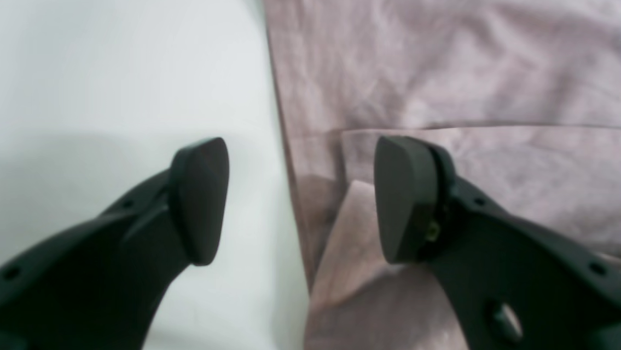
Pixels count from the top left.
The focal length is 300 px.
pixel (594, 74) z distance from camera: 160 mm
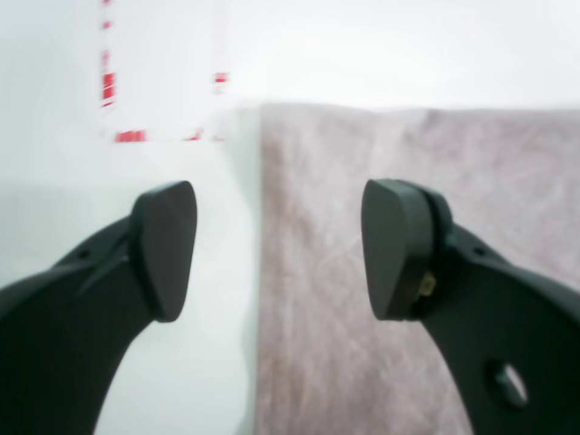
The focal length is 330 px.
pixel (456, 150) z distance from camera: 183 mm
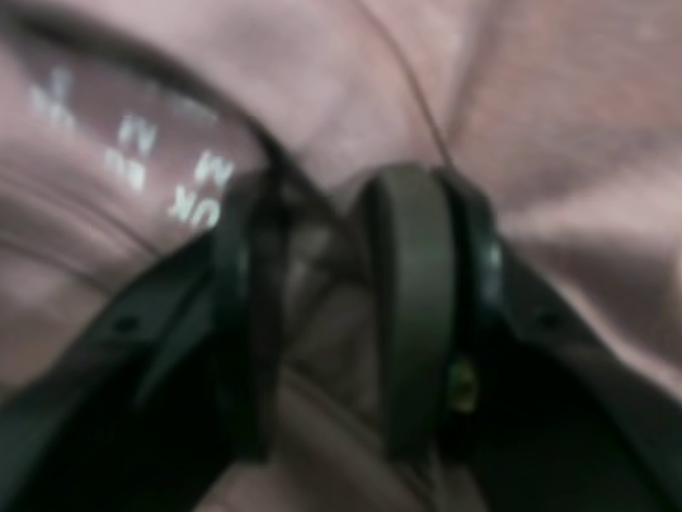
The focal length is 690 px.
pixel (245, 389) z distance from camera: 89 mm
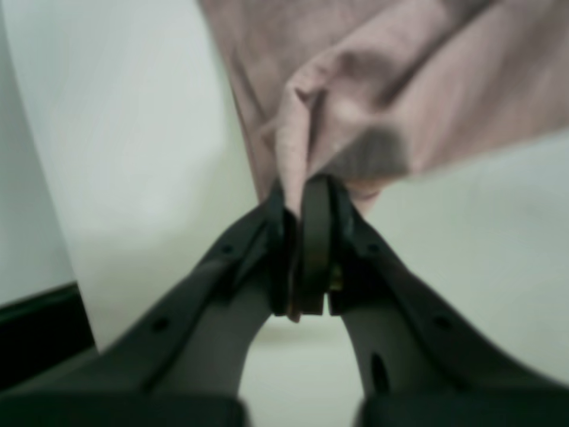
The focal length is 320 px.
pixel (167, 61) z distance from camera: 233 mm
